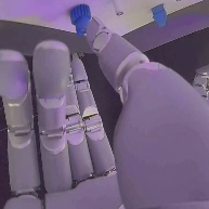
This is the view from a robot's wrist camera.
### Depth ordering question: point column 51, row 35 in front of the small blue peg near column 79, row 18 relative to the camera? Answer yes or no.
No.

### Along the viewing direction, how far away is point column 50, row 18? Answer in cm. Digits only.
14.6

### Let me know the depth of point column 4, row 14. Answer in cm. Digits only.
10.5

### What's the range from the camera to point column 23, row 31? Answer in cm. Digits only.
15.0

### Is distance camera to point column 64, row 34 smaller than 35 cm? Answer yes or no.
Yes.

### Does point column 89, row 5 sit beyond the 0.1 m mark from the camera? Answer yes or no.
Yes.

